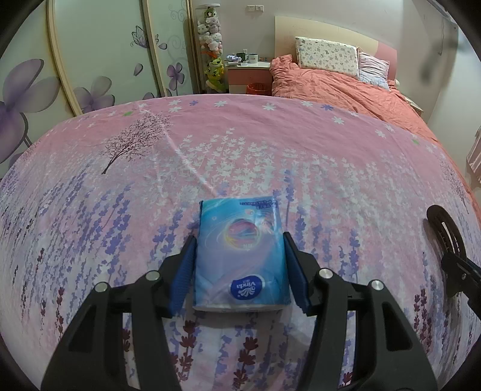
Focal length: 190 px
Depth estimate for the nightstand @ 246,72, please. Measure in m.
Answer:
1.507 m
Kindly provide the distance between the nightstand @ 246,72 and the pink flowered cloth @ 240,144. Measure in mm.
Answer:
1747 mm
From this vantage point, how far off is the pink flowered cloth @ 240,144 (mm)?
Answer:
198 mm
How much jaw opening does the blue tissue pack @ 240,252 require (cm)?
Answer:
5.1 cm
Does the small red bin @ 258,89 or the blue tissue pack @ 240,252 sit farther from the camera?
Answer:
the small red bin
